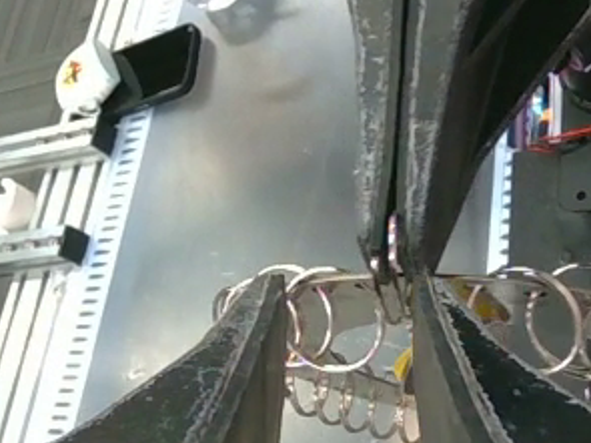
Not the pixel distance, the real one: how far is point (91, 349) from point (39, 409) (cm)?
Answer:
6.5
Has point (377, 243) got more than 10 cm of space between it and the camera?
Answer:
yes
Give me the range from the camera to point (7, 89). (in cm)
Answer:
250.1
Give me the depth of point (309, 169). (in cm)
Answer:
67.4
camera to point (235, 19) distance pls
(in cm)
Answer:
79.7
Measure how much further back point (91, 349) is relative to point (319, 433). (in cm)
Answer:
14.8
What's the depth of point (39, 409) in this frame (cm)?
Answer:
73.0
